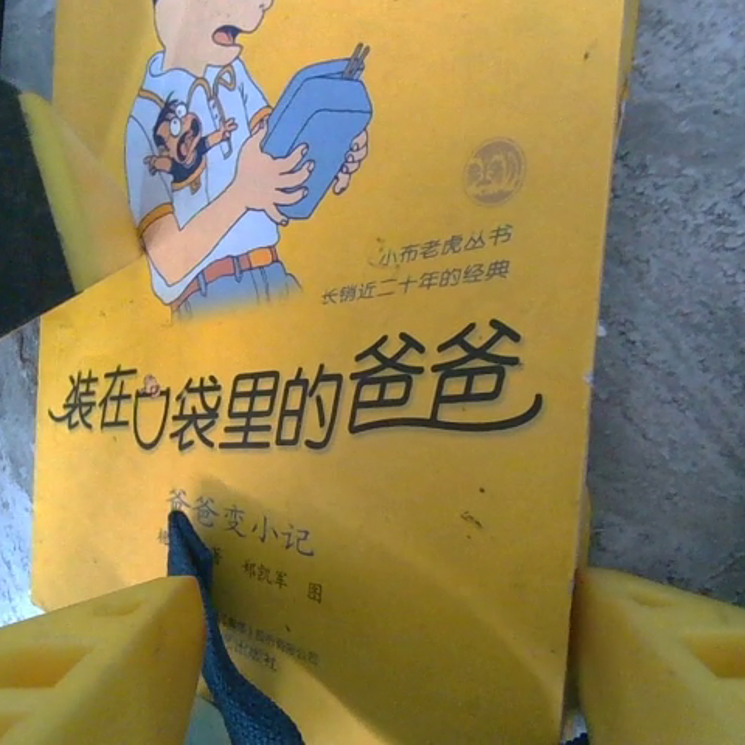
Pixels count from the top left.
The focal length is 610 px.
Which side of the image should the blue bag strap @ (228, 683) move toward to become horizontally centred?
right
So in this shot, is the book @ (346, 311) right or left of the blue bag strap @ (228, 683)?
right
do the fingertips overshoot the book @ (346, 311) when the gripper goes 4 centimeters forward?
Yes.
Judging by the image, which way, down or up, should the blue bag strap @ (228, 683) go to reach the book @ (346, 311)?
up
